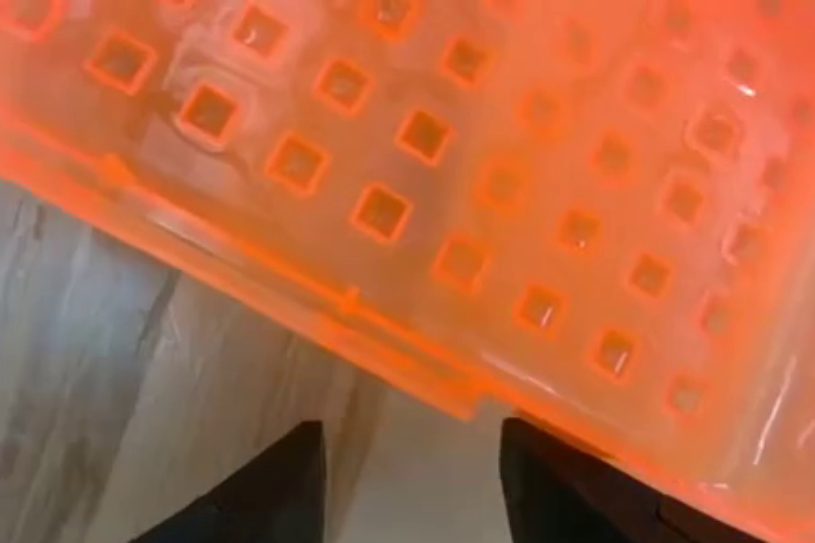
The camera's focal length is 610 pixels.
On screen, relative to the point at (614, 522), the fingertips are higher.
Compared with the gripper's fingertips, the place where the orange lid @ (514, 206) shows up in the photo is higher.
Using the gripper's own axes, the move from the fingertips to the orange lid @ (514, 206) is 1.9 cm right, 4.0 cm up and 2.5 cm forward.
